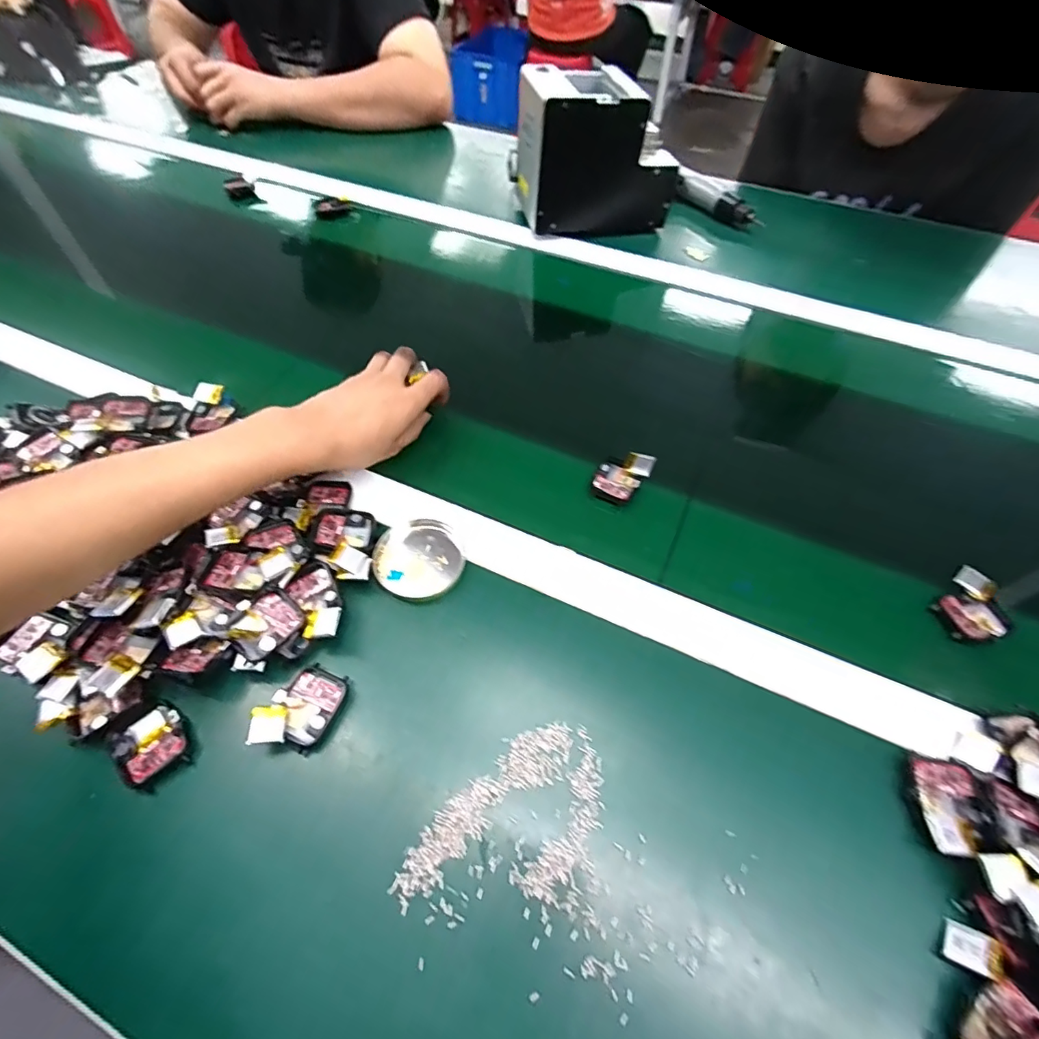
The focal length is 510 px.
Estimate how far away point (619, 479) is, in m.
0.42
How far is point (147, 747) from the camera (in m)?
0.30
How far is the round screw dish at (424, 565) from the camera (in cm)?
37.9
